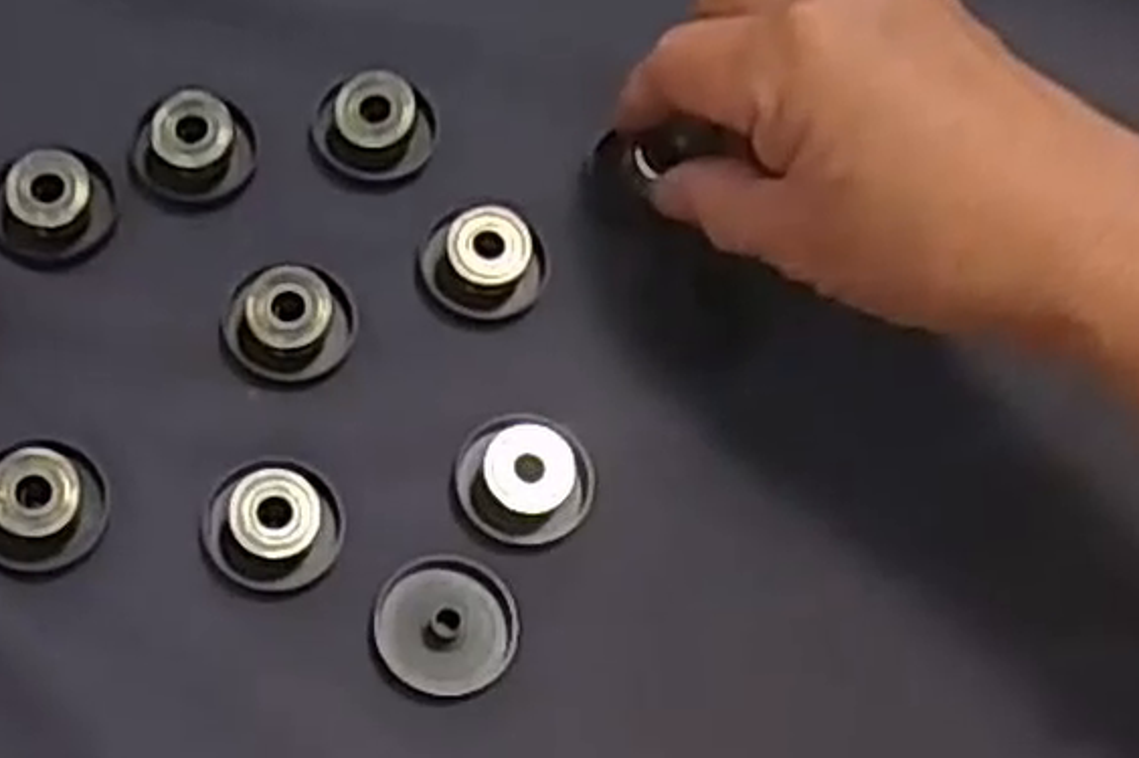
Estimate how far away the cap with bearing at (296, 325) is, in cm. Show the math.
Edges: (222, 326), (354, 326)
True span ≈ 3.3 cm
Span in pixels = 354 − 222 = 132 px
Focal length ≈ 1430 px
Depth = focal length × true span ÷ span in pixels = 1430 × 3.3 ÷ 132 = 35.8 cm
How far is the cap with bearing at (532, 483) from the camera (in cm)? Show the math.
Edges: (453, 485), (593, 485)
True span ≈ 3.4 cm
Span in pixels = 593 − 453 = 140 px
Depth = focal length × true span ÷ span in pixels = 1430 × 3.4 ÷ 140 = 34.7 cm
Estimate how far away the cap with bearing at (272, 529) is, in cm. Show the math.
Edges: (203, 529), (342, 528)
True span ≈ 3.3 cm
Span in pixels = √((342 − 203)² + (529 − 528)²) = 139 px
Depth = focal length × true span ÷ span in pixels = 1430 × 3.3 ÷ 139 = 33.9 cm
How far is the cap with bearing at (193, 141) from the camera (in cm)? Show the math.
Edges: (131, 151), (255, 151)
True span ≈ 3.3 cm
Span in pixels = 255 − 131 = 124 px
Depth = focal length × true span ÷ span in pixels = 1430 × 3.3 ÷ 124 = 38.1 cm
